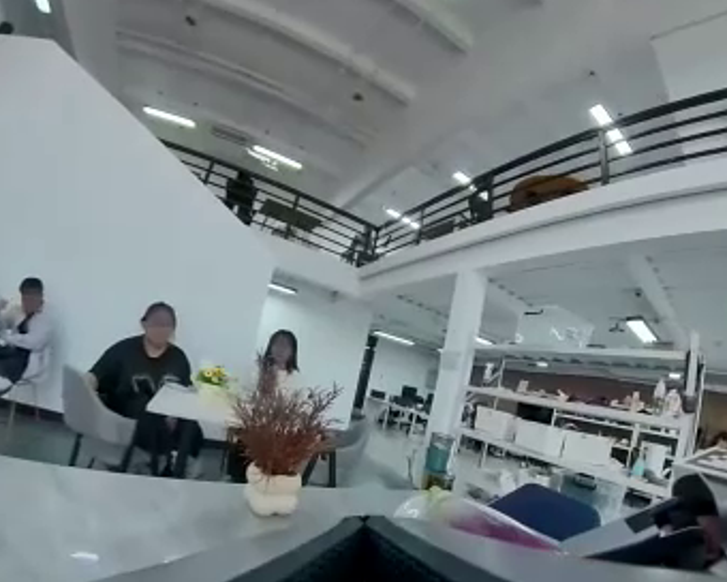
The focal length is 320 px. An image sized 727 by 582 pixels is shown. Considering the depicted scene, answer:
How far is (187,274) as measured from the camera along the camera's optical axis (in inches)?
148.83

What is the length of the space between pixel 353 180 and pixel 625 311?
24.926 ft

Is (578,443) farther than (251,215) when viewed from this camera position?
No

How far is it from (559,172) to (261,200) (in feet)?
19.055

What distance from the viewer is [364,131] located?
9065mm

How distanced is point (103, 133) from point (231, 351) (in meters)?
3.402

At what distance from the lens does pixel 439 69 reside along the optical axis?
7.276m

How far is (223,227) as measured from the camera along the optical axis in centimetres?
419.9

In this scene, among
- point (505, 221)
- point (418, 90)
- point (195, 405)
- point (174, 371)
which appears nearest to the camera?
point (195, 405)

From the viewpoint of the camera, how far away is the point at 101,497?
49.6cm

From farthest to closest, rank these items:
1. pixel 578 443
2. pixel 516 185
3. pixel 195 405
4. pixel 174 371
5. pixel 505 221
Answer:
pixel 516 185 > pixel 505 221 > pixel 578 443 > pixel 174 371 > pixel 195 405

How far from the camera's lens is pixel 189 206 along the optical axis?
398.2 cm

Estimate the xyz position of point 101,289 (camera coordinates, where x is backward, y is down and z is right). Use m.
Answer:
(-3.166, -0.142, -2.990)

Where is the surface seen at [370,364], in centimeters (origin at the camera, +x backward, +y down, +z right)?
(-832.6, 192.3, 20.3)

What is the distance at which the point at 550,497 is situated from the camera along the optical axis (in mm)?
977

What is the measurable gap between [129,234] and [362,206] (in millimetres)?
6645

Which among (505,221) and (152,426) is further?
(505,221)

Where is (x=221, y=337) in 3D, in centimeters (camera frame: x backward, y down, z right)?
(-384.0, 53.2, -178.4)

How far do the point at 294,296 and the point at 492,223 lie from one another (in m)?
4.943

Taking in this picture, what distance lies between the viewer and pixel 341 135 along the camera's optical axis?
956.4 cm

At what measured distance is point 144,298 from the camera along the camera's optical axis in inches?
134.66

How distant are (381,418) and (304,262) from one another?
14.275ft

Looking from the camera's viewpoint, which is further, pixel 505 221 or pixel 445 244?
pixel 445 244
